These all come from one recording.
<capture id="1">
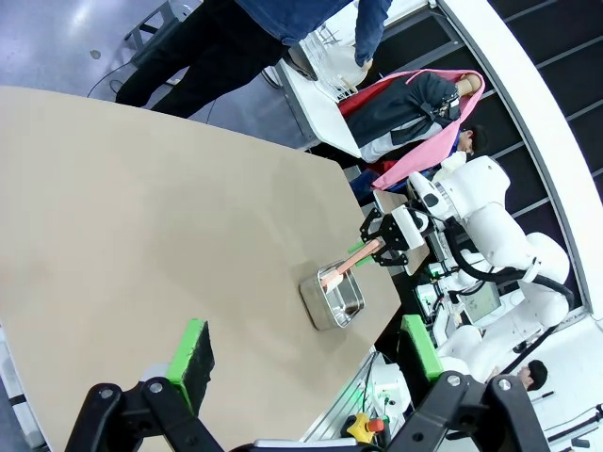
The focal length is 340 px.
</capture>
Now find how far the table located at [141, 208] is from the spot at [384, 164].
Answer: Around 197 centimetres.
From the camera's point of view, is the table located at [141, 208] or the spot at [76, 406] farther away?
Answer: Probably the table located at [141, 208].
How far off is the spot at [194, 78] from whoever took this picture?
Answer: Maybe 113 centimetres.
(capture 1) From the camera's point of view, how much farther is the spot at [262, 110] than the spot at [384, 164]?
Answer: Estimated 84 centimetres.
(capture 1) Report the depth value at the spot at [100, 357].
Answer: 30 centimetres or so.
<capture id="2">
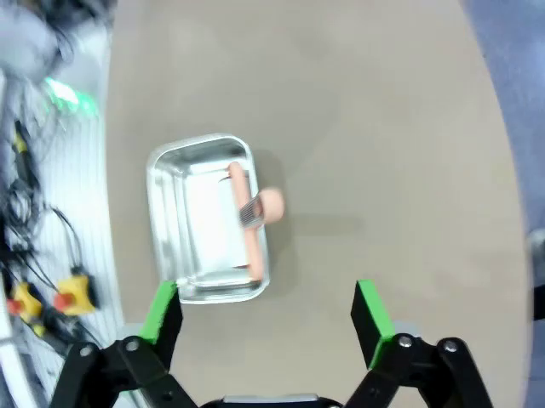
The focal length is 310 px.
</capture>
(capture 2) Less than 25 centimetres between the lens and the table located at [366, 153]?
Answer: no
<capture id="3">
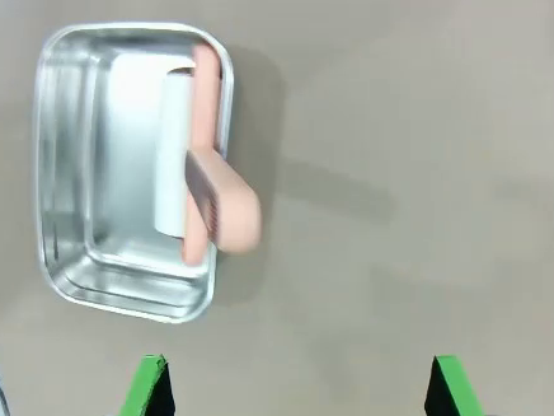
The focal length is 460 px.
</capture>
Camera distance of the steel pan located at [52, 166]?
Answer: About 29 centimetres.
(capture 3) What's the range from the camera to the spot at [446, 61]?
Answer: Roughly 29 centimetres from the viewpoint.
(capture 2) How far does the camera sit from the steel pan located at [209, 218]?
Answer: Roughly 40 centimetres.
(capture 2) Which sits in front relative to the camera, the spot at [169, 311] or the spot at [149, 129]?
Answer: The spot at [169, 311], by the look of it.
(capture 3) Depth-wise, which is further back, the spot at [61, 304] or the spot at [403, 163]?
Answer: That would be the spot at [61, 304].
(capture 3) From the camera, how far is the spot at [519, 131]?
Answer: I'd say 29 centimetres.
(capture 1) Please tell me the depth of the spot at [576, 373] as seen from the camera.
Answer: Looks like 278 centimetres.
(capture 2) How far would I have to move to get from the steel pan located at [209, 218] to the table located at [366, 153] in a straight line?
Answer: Looks like 22 centimetres.
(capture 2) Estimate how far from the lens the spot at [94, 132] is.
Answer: Maybe 60 centimetres.
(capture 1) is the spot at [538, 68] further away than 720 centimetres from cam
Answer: no
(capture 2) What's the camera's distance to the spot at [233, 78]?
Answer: Maybe 40 centimetres.
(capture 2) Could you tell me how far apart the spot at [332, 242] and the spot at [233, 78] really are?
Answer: Roughly 26 centimetres.
